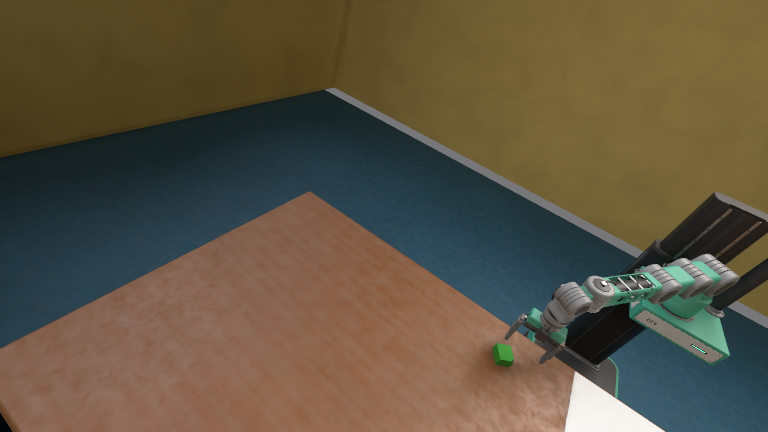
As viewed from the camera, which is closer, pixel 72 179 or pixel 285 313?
pixel 285 313

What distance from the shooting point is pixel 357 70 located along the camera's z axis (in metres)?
4.32

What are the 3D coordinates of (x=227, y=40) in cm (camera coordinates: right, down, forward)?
(-141.5, -158.7, 303.8)

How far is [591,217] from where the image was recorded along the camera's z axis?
11.506 feet

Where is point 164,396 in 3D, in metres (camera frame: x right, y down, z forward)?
(-0.505, 0.415, 0.773)

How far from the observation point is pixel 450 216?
2986 millimetres

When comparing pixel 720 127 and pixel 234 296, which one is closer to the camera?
pixel 234 296

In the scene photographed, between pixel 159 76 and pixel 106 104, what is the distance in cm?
44.4

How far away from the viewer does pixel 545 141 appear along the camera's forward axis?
3446 mm

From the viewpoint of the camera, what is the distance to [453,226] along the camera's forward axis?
9.462 feet

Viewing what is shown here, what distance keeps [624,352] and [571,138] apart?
1986 mm

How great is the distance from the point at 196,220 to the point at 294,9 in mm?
2493

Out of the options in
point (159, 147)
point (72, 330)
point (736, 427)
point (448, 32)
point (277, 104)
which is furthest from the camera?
point (277, 104)

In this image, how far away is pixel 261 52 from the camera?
339.3 cm

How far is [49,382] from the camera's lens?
73.9 cm

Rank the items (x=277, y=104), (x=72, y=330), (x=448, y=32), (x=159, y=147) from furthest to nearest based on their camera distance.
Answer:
(x=277, y=104)
(x=448, y=32)
(x=159, y=147)
(x=72, y=330)

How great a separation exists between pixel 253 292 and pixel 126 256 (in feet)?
4.43

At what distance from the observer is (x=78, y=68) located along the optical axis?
2.29 meters

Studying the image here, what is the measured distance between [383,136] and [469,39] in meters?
1.32

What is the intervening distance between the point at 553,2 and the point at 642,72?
0.96 metres

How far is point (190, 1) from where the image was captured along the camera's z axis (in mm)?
2628

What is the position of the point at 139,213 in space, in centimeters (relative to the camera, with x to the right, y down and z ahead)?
(-155.8, -1.6, 214.1)

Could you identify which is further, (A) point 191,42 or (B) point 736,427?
(A) point 191,42
